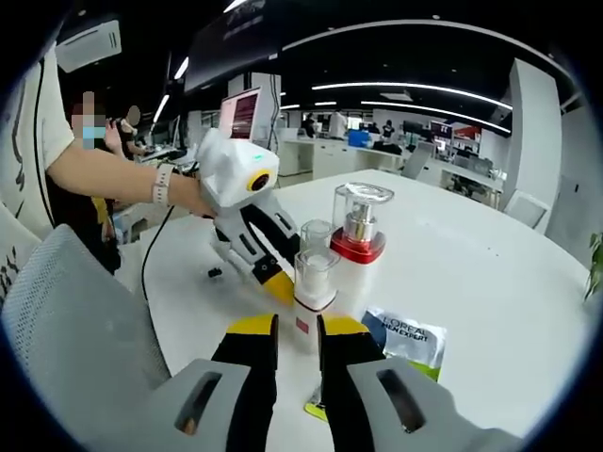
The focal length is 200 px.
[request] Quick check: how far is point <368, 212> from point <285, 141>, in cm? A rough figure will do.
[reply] About 357 centimeters
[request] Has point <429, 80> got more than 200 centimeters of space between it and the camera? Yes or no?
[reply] Yes
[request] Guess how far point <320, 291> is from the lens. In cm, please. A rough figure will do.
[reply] About 14 centimeters
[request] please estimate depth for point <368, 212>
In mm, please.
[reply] About 131 millimeters
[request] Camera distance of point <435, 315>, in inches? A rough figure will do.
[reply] About 8 inches
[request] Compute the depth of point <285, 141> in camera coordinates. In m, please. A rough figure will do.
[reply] About 3.35 meters
